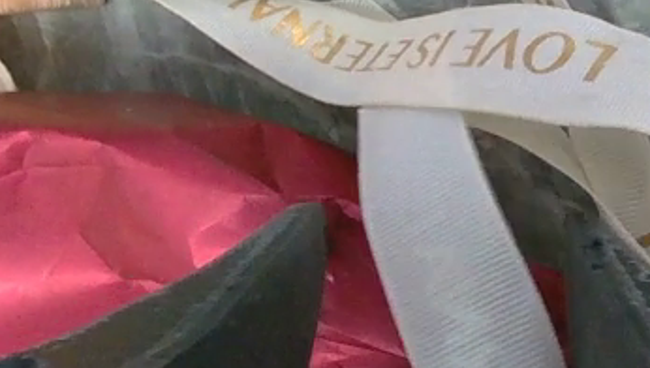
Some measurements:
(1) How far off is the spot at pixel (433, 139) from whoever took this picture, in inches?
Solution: 5.3 in
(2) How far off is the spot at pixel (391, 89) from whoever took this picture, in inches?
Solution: 5.8 in
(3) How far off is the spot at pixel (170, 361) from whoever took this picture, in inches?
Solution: 3.3 in
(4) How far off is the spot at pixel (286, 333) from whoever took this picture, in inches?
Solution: 4.7 in
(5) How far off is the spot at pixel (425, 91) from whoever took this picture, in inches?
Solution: 5.5 in
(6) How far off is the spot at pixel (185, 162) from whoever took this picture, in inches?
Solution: 7.0 in
